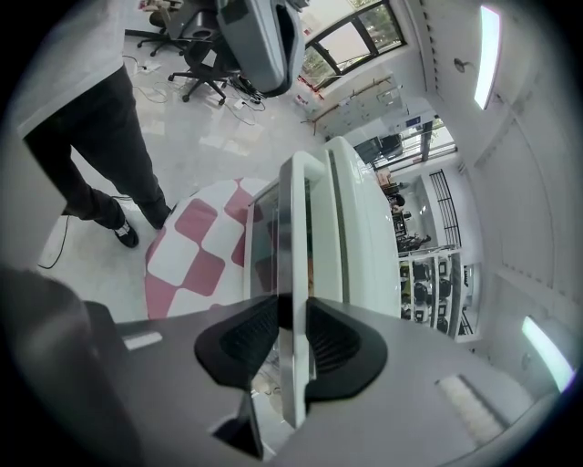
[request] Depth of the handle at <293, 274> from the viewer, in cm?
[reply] about 10.3 centimetres
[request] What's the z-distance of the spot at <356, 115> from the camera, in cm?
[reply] about 215.0 centimetres
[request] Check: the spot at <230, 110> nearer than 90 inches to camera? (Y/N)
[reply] Y
